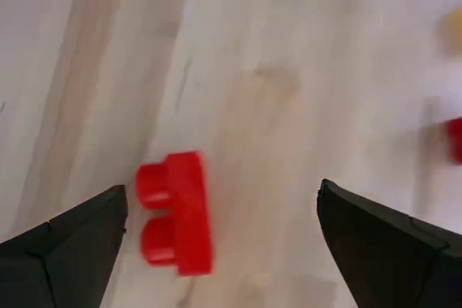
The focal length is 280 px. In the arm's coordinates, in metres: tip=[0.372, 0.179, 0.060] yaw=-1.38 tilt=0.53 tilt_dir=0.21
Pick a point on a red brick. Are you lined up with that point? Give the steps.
Red brick: pixel (174, 212)
Going straight down, the gripper lands at: (217, 198)
Offset right in the image ≈ -0.025 m
Offset up in the image ≈ -0.007 m
Image right, in the arm's axes = (cos(yaw), sin(yaw)) = (cos(-1.38), sin(-1.38)) = (0.190, -0.982)
Image up, in the arm's axes = (-sin(yaw), cos(yaw)) = (0.982, 0.190)
Move = offset right × image right + offset up × image up = -0.025 × (0.190, -0.982) + (-0.007) × (0.982, 0.190) = (-0.012, 0.023) m
Goal = tip + move = (0.372, 0.179) + (-0.012, 0.023) = (0.360, 0.202) m
Distance to move = √((-0.012)² + 0.023²) = 0.026 m
Lined up (within 0.02 m)? 0.026 ≥ 0.02, so no
